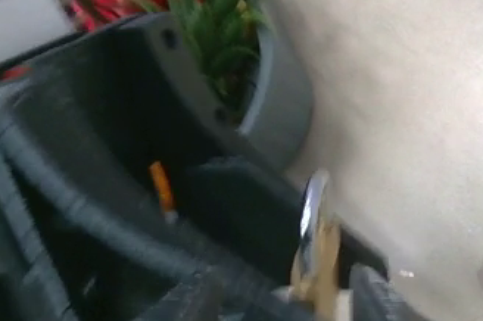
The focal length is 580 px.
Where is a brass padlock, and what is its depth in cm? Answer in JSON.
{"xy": [314, 277], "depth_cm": 16.4}
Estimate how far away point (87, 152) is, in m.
0.150
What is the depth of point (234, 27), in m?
0.317
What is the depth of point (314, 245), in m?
0.163
